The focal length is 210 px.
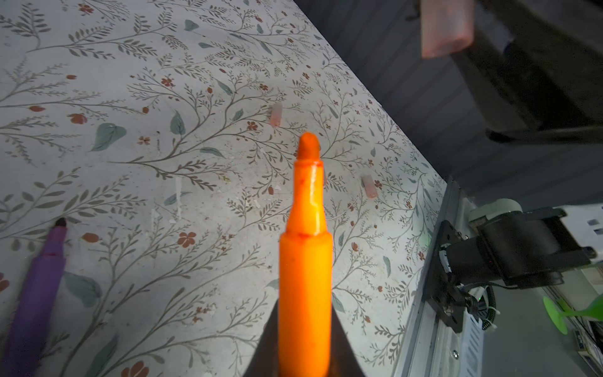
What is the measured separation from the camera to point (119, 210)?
0.558ft

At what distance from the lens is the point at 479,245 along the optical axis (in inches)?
12.59

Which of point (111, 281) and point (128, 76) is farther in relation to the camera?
point (128, 76)

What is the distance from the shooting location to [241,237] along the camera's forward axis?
8.31 inches

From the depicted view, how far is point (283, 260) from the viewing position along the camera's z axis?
0.184 feet

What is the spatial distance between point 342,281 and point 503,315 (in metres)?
0.370

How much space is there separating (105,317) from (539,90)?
254 millimetres

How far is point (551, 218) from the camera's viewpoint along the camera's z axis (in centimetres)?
26.0

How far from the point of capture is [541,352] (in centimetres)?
39.7

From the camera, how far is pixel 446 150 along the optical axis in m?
0.569

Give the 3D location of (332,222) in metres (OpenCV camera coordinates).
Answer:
(0.040, 0.042, 0.282)

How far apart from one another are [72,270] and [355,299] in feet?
0.821

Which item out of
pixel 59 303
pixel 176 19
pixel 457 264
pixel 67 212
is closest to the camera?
pixel 59 303

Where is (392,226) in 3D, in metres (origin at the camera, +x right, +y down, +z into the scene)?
(0.146, 0.058, 0.344)

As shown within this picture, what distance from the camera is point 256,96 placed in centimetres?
32.2

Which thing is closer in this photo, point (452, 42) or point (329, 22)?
point (452, 42)

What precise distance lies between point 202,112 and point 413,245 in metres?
0.363

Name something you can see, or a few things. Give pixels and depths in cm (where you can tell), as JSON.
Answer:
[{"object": "matte purple pen", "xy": [35, 294]}, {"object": "floral worktop", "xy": [130, 97], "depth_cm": 21.9}, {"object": "glossy orange pen", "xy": [305, 261], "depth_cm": 5.4}]
